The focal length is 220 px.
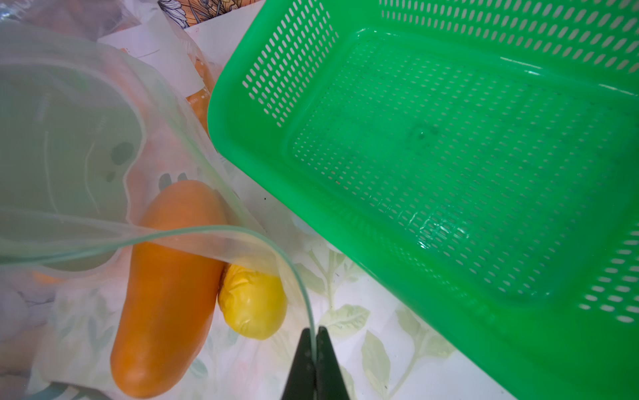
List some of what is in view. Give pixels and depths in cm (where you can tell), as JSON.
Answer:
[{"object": "mango", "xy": [166, 287], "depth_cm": 14.0}, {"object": "bag", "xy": [72, 145]}, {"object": "smaller yellow fruit", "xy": [254, 305]}, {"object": "green basket", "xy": [294, 62], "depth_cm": 26.2}]

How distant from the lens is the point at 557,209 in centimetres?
18.1

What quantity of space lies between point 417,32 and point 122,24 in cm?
30.2

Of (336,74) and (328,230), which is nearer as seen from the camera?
(328,230)

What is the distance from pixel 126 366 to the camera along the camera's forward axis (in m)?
0.13

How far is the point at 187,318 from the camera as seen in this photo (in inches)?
5.75

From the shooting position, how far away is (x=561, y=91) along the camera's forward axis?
0.643 feet

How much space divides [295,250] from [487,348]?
0.19 m

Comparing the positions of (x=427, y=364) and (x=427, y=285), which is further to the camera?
(x=427, y=364)

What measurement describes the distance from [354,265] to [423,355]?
0.09 meters

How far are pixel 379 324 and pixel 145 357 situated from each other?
0.604 ft

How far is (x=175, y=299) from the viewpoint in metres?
0.14

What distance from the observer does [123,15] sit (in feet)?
0.69

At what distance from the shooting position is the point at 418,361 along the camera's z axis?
0.649 ft

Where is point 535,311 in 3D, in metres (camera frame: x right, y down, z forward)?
(0.173, 0.073, 0.173)

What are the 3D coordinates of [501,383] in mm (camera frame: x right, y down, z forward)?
(87, 75, 104)

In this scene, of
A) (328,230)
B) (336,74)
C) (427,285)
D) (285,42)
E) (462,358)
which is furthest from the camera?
(336,74)

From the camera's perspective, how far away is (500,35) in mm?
209
